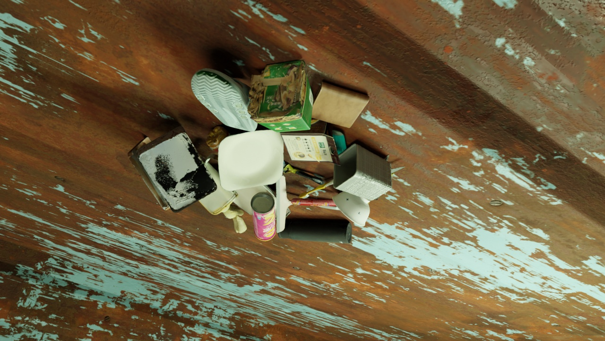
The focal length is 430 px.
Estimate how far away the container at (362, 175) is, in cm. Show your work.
Opposite edges: (333, 172), (391, 172)
True size across the view ~ 13.7 cm
Apparent size = 391 - 333 = 58 px
Distance = focal length * true size / apparent size = 430 * 13.7 / 58 = 101.6 cm
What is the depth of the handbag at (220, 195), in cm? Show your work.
Opposite edges: (204, 163), (234, 199)
True size across the view ~ 12.9 cm
Apparent size = sqrt((234 - 204)**2 + (199 - 163)**2) = 47 px
Distance = focal length * true size / apparent size = 430 * 12.9 / 47 = 118.0 cm
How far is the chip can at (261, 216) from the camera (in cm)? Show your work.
Opposite edges: (261, 192), (267, 240)
True size across the view ~ 14.9 cm
Apparent size = sqrt((267 - 261)**2 + (240 - 192)**2) = 48 px
Distance = focal length * true size / apparent size = 430 * 14.9 / 48 = 133.5 cm
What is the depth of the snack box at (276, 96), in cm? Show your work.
Opposite edges: (281, 62), (281, 132)
True size across the view ~ 13.9 cm
Apparent size = 132 - 62 = 70 px
Distance = focal length * true size / apparent size = 430 * 13.9 / 70 = 85.4 cm
